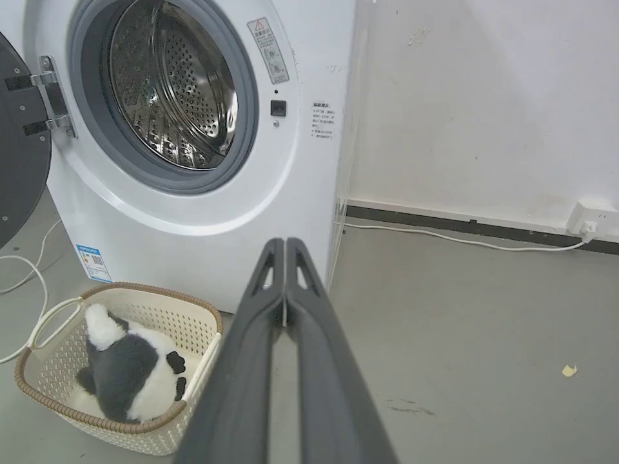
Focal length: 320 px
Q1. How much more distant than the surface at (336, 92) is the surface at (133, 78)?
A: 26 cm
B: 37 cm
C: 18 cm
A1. C

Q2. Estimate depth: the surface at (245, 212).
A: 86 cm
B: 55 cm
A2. B

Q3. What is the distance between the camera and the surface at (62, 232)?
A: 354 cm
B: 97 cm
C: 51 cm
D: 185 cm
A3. B

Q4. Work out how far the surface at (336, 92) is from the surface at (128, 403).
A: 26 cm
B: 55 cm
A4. B

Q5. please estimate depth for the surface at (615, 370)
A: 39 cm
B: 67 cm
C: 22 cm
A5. B

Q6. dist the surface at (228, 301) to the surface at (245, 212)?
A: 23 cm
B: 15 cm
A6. A

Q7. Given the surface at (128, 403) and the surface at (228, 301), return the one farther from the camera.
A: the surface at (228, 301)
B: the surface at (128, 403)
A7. A

